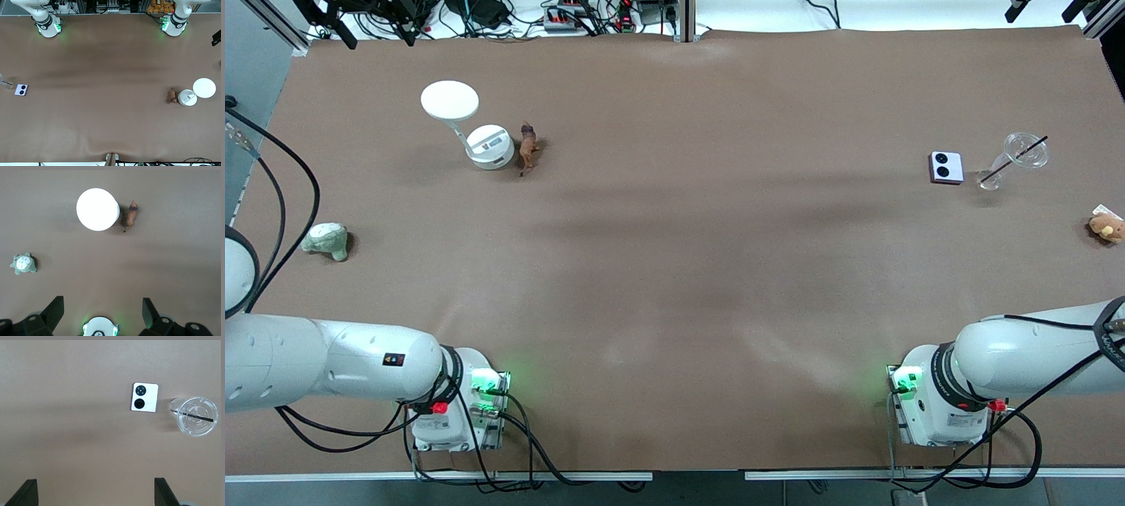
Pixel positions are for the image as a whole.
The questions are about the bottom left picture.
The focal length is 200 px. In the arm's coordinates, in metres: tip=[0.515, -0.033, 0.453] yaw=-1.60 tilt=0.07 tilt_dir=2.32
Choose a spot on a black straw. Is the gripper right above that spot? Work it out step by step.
Black straw: pixel (196, 416)
Going straight down, the gripper lands at: (111, 404)
Gap right in the picture ≈ 0.208 m
Gap up in the picture ≈ -0.012 m
Picture right, in the arm's axes = (cos(yaw), sin(yaw)) = (cos(-1.60), sin(-1.60)) = (-0.029, -1.000)
Picture up, in the arm's axes = (-sin(yaw), cos(yaw)) = (1.000, -0.029)
Move = gap right × picture right + gap up × picture up = 0.208 × (-0.029, -1.000) + (-0.012) × (1.000, -0.029) = (-0.018, -0.208) m
Goal = tip + move = (0.515, -0.033) + (-0.018, -0.208) = (0.497, -0.241) m
Length of the move = √((-0.018)² + (-0.208)²) = 0.209 m
Lined up (within 0.02 m)? 0.209 ≥ 0.02, so no
